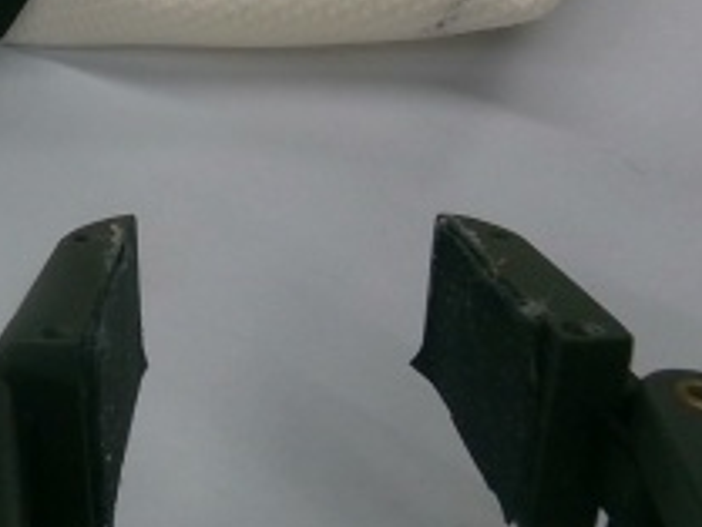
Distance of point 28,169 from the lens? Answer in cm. 18.8 cm.
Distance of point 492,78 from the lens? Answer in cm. 19.6 cm.
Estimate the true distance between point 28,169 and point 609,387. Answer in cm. 16.2 cm.
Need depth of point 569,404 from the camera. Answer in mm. 79 mm.
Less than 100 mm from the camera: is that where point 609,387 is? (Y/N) Y.
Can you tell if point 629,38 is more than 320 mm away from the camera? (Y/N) N.
